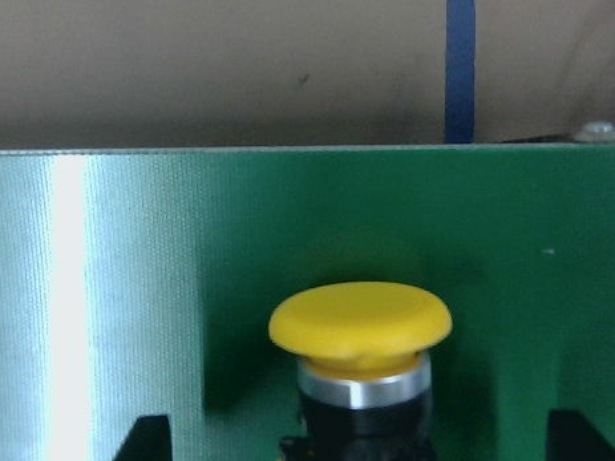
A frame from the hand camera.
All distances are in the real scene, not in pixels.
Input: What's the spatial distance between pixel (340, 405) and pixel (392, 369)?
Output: 1.4 centimetres
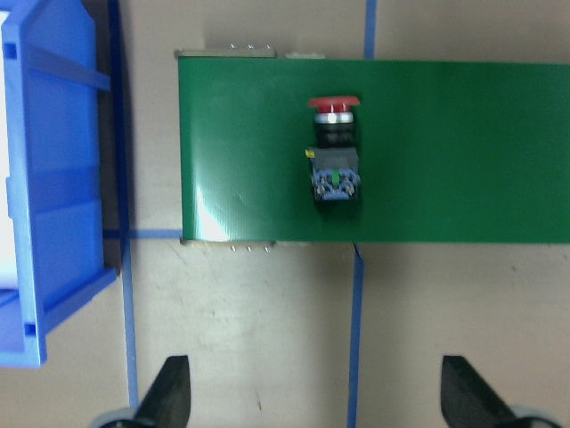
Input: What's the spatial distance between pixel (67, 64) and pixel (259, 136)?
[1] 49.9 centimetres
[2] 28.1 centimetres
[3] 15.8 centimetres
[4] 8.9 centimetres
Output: 3
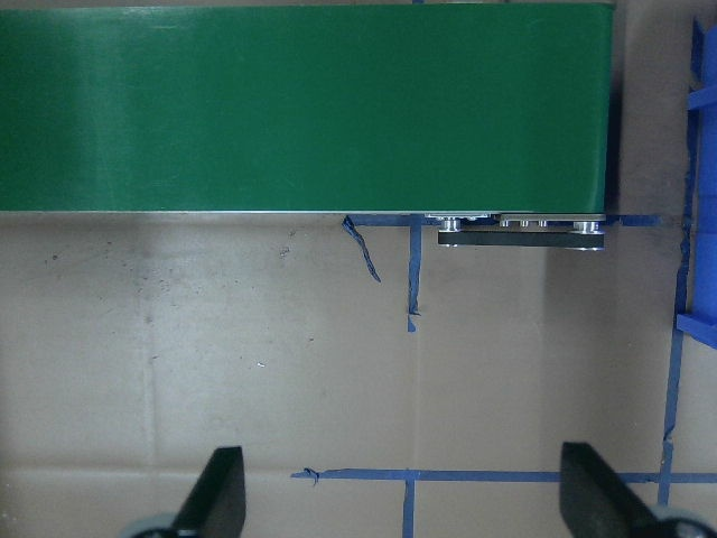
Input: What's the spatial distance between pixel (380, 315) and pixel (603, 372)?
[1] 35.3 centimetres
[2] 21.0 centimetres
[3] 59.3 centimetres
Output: 2
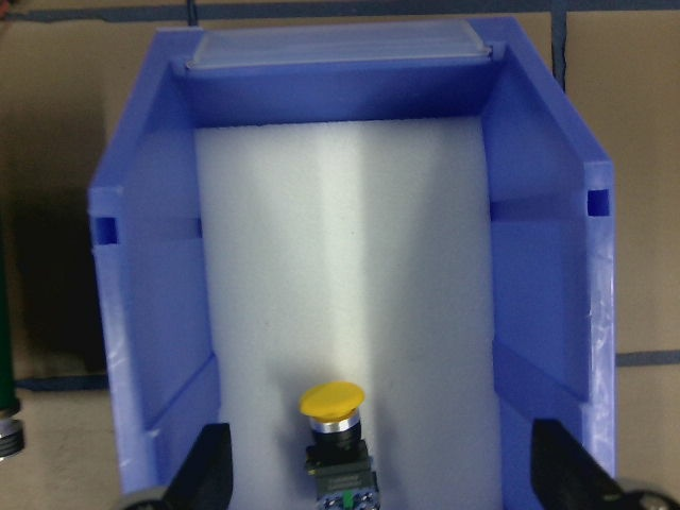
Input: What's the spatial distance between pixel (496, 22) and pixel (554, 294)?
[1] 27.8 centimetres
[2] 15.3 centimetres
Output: 2
